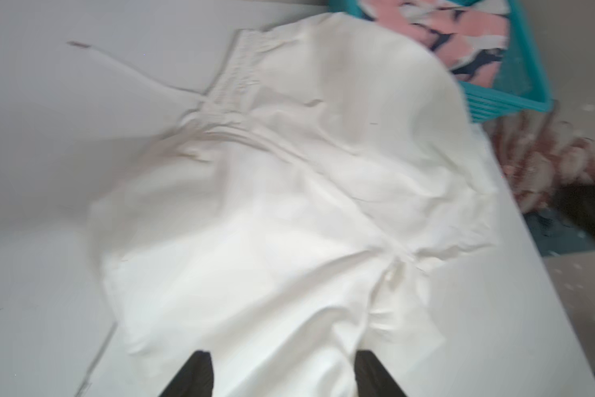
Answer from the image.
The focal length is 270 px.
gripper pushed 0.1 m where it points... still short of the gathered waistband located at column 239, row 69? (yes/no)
yes
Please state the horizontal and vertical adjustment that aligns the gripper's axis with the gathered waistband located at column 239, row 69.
left 0.064 m, up 0.083 m
